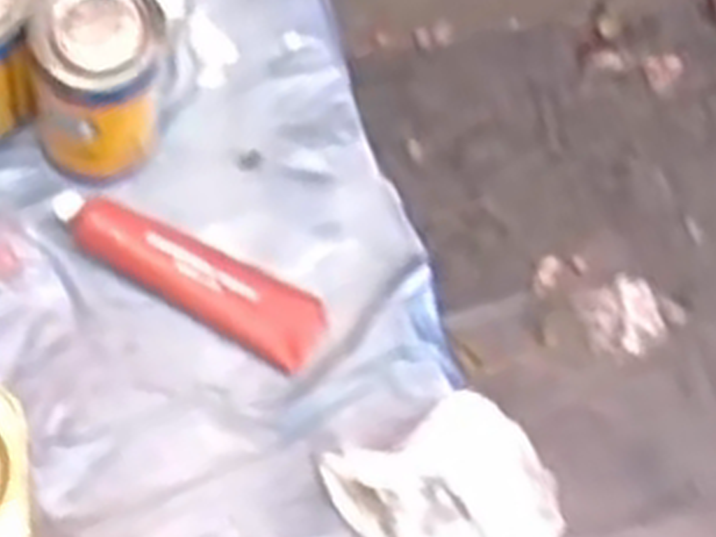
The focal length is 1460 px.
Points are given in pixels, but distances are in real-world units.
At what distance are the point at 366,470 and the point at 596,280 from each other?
779 mm

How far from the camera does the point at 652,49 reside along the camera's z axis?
1.640 m

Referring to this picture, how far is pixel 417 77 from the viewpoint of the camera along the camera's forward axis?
1.592 meters

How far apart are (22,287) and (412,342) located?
0.233 m

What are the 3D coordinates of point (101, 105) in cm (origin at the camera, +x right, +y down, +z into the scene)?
(-14.1, -9.0, 80.6)

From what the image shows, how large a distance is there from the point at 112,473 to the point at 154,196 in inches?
6.86

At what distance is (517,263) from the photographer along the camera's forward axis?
1552 millimetres

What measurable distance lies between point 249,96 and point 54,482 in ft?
0.905

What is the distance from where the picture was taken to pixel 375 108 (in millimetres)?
1616

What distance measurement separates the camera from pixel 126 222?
0.848 m

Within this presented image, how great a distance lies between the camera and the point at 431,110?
1.577 meters

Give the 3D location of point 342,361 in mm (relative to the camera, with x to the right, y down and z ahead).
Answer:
(-9, 55, 866)

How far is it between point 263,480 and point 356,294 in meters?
0.124

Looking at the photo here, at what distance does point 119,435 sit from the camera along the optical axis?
82.5 centimetres

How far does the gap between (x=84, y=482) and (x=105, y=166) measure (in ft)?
0.617

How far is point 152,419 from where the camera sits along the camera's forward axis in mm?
832

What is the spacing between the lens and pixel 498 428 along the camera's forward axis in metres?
0.825

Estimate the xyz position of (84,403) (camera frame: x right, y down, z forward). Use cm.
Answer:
(-15.6, 7.7, 82.7)
